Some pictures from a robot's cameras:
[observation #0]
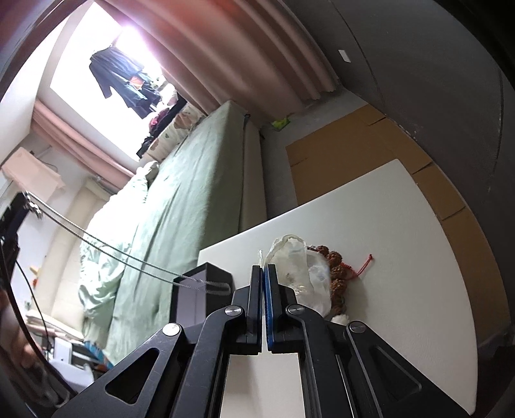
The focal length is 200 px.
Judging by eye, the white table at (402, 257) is 7.0 inches from the camera.
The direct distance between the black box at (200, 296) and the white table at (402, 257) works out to 11.6 inches.
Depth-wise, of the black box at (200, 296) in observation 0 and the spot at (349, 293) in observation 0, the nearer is the spot at (349, 293) in observation 0.
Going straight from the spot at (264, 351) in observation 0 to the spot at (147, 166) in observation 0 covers 72.0 inches.
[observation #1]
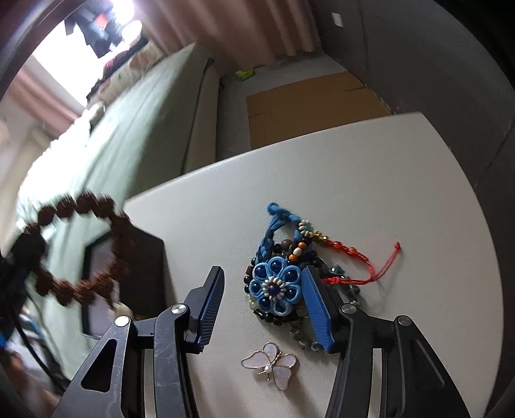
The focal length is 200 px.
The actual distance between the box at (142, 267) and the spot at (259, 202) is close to 5.1 inches.
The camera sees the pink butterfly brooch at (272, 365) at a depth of 4.7 inches.
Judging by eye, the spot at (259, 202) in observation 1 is 7.0 inches from the camera.
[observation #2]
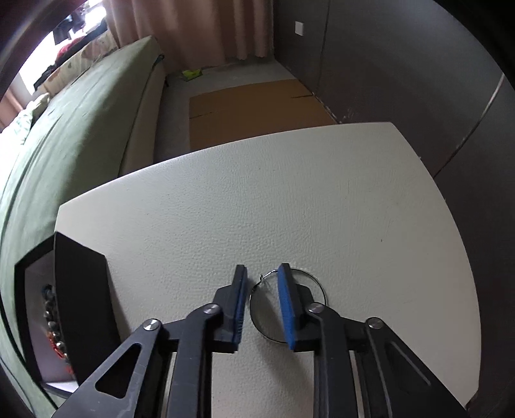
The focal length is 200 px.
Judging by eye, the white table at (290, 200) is 5.8 inches from the camera.
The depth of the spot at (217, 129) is 31.7 inches.
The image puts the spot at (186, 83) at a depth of 41.0 inches.
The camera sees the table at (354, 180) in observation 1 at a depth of 6.0 inches.
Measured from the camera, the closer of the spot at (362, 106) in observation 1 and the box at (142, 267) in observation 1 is the box at (142, 267) in observation 1.
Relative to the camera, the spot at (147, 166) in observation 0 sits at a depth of 61.7 inches.
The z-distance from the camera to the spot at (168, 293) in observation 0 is 17.3 inches.
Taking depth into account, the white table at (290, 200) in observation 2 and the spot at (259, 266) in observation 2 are 2.1 inches apart.
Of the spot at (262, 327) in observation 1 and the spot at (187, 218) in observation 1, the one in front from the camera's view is the spot at (262, 327) in observation 1.
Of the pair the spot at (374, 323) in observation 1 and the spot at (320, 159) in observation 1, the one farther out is the spot at (320, 159) in observation 1.
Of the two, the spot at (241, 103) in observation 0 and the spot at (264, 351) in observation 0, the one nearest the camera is the spot at (264, 351) in observation 0.
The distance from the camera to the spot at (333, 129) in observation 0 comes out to 42.1 inches.
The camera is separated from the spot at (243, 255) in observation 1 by 6.5 inches.
